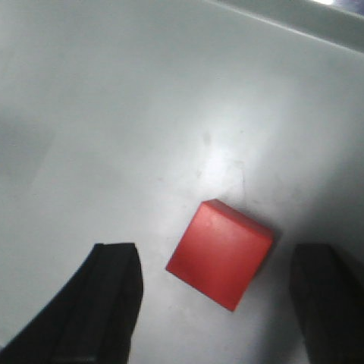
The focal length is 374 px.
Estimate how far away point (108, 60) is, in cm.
20.8
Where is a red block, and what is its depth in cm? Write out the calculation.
Position in the image: (221, 253)
Edge pixels: (185, 232), (255, 273)
Apparent size = √((255 - 185)² + (273 - 232)²) = 81 px
Real size ≈ 3.5 cm
Depth = focal length · real size / apparent size = 374 · 3.5 / 81 = 16.2 cm
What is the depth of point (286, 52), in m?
0.192
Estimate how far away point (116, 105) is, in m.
0.208
